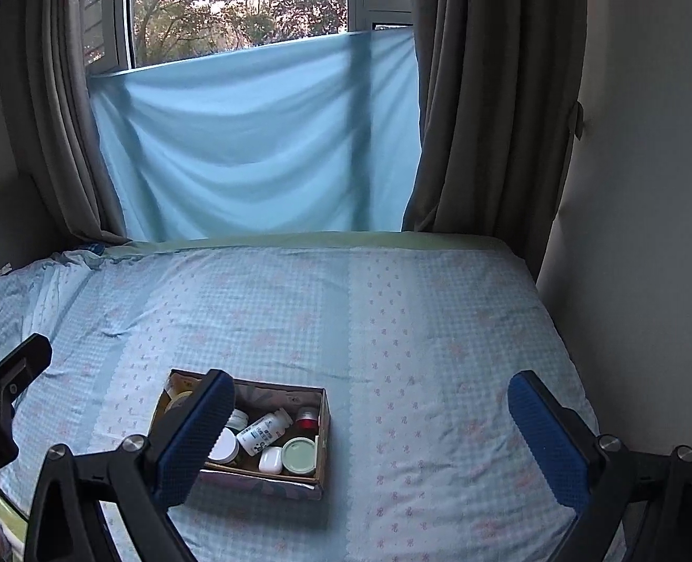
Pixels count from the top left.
Prompt: Point column 629, row 131 to the box at column 323, row 449, how far?
Response: Approx. 0.925 metres.

Prompt: If I'm looking through this camera, how far away is the box at column 323, row 449?
Response: Approx. 0.453 metres.

Prompt: Can you tell how far point column 573, row 341 is from the camera?
Response: Approx. 0.764 metres.

Prompt: Distance of point column 573, row 341 relative to point column 316, row 373?
Response: Approx. 0.734 metres.

Prompt: how far away is point column 492, row 395 from the camera in this shot
Response: Approx. 0.558 metres.

